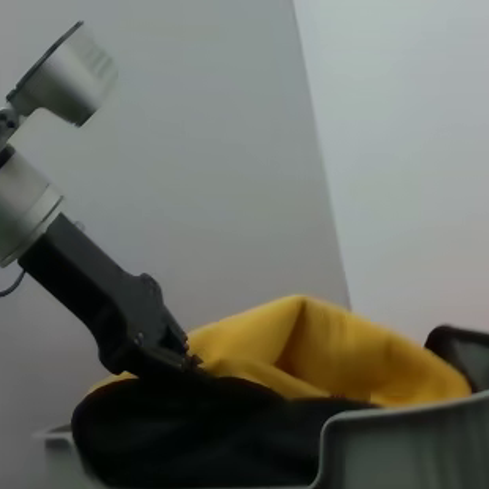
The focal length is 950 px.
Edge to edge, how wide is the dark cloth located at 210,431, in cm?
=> 6.1 centimeters
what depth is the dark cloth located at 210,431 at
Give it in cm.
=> 55.4 centimeters
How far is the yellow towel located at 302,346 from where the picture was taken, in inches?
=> 24.3 inches
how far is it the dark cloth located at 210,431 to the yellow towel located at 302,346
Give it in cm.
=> 9.4 centimeters
